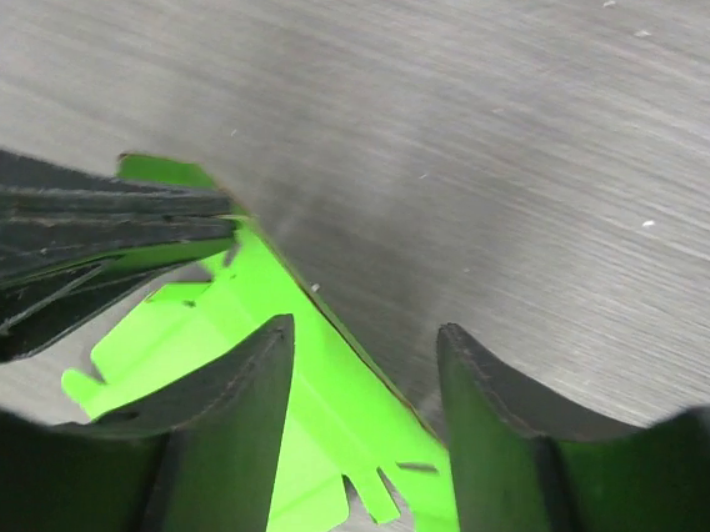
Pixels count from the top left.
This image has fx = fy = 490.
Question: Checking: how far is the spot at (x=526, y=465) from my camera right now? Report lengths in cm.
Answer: 6.5 cm

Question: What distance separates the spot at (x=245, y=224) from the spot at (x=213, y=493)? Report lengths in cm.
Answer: 9.8 cm

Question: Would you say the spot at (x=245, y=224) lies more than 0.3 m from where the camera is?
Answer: no

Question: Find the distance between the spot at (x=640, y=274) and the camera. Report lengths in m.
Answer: 0.236 m

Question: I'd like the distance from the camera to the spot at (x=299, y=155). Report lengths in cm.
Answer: 26.4 cm

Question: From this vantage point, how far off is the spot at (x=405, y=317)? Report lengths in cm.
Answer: 26.0 cm

